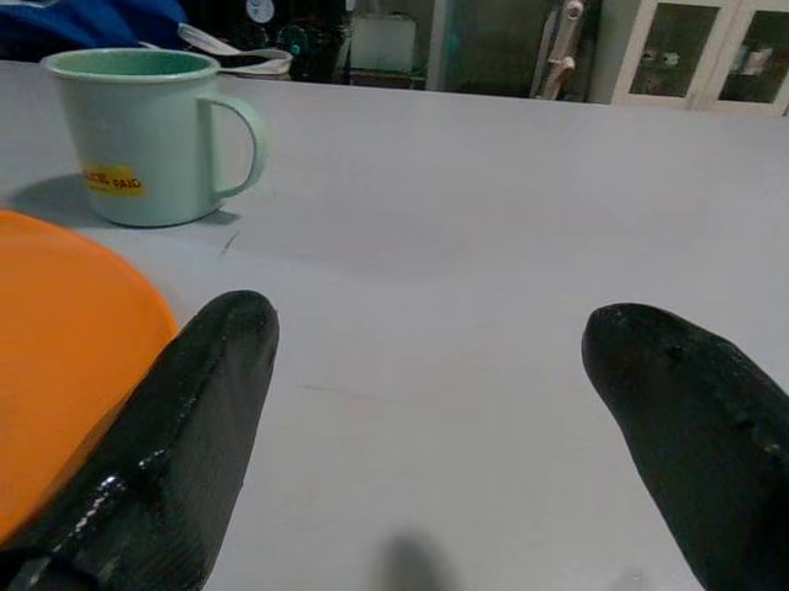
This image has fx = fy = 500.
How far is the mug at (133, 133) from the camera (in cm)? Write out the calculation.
Actual size ≈ 8.6 cm
Edges: (78, 153), (235, 98)
Apparent size = sqrt((235 - 78)^2 + (153 - 98)^2) = 166 px
Distance = focal length * actual size / apparent size = 500 * 8.6 / 166 = 25.9 cm
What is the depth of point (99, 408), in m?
0.16
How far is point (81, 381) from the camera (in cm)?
16.8
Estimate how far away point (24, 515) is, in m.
0.13
